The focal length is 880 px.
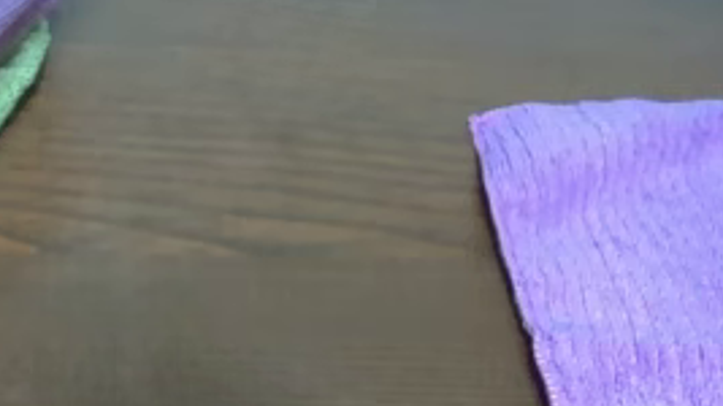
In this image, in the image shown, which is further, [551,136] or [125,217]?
[551,136]

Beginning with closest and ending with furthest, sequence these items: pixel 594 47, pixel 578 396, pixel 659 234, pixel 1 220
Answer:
pixel 578 396, pixel 1 220, pixel 659 234, pixel 594 47

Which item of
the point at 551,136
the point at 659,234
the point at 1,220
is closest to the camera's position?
the point at 1,220

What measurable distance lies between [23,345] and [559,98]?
27.1cm

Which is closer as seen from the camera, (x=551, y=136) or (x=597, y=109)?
(x=551, y=136)

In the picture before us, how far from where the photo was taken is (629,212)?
1.210 feet

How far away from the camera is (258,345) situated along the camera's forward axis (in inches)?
11.22

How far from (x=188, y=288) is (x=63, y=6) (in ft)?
0.665

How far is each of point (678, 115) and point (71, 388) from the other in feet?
0.968

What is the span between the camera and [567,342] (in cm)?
30.5

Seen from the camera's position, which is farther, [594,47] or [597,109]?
[594,47]

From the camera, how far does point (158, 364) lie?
27.1 centimetres

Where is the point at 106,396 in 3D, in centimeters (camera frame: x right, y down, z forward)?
(-7.8, 5.9, 25.7)

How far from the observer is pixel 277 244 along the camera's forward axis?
0.323 meters

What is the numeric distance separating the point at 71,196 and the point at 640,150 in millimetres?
238

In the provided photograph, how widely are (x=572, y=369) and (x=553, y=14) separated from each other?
0.250 metres

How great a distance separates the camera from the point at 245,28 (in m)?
0.438

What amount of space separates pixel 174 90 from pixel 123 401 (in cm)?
17.3

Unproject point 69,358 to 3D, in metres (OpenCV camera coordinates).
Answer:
(-0.093, 0.049, 0.265)

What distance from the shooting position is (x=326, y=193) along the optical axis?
1.153 ft

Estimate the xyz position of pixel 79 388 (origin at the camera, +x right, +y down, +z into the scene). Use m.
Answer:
(-0.087, 0.057, 0.258)

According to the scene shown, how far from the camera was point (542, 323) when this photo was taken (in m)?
0.310

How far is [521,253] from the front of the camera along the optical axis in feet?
1.109
